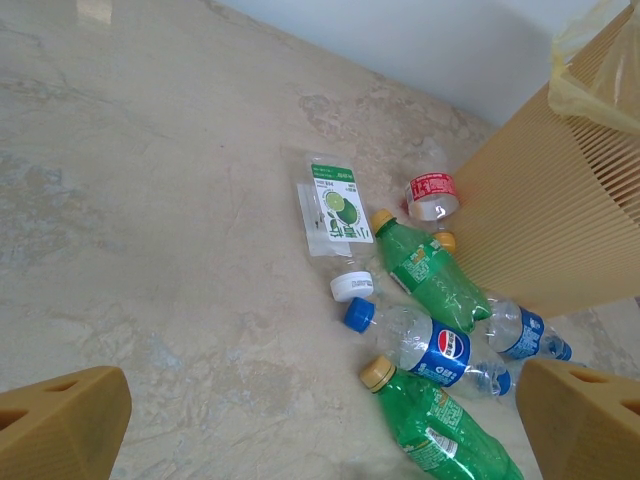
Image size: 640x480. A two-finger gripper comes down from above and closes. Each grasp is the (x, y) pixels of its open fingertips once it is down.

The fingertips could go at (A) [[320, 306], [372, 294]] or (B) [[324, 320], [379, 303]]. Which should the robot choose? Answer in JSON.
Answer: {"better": "A", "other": "blocked"}

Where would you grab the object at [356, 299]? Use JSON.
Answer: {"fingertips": [[320, 307], [373, 299]]}

